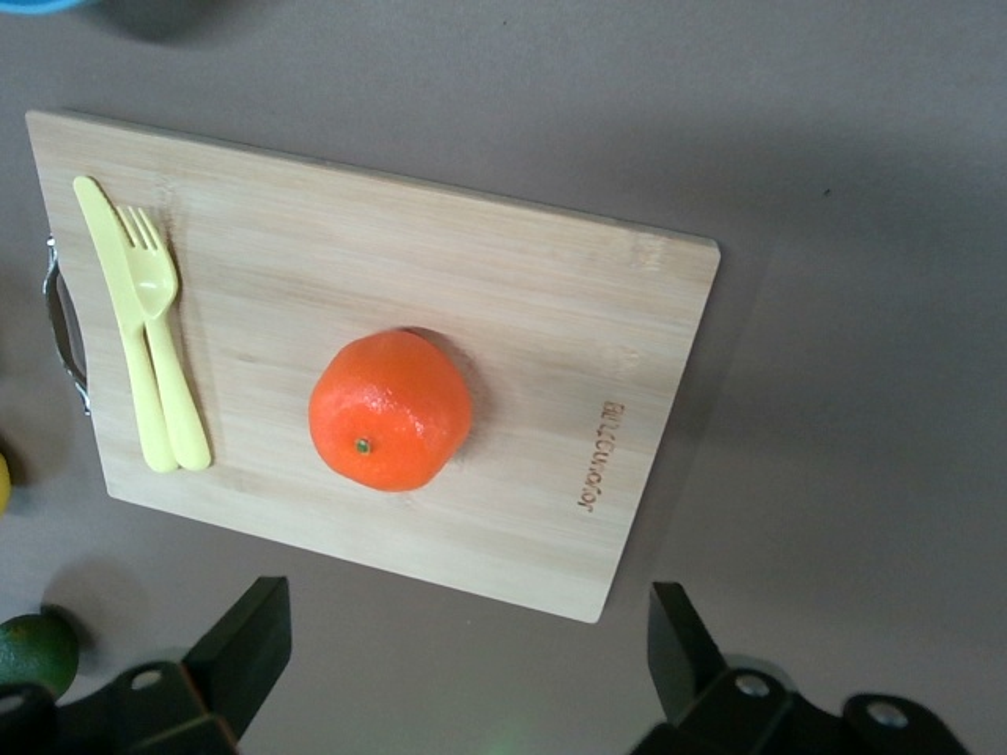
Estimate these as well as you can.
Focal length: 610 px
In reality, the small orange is 7 centimetres wide.
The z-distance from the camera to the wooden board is 29 centimetres.
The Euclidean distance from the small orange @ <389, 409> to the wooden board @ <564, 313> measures 9 centimetres.
